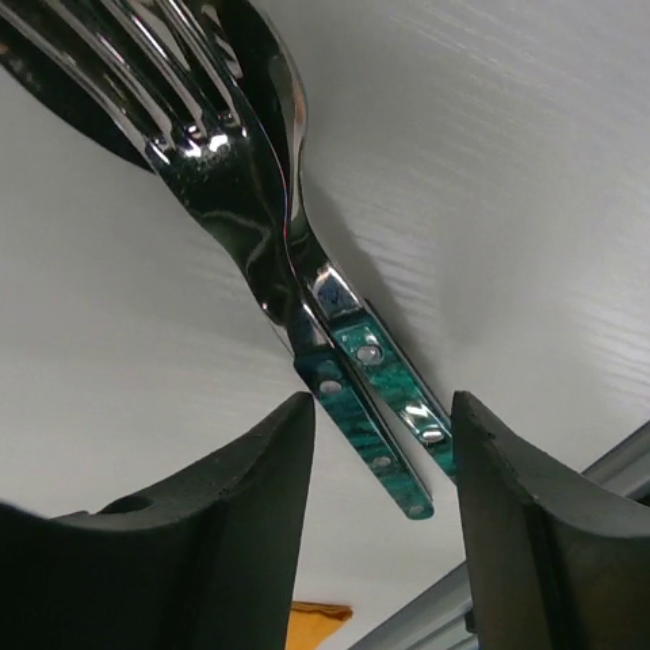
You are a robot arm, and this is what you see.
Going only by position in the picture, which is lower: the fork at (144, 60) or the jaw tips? the jaw tips
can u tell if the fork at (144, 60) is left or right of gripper left
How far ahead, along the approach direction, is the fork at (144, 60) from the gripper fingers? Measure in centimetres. 1.2 cm
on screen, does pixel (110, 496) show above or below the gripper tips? below
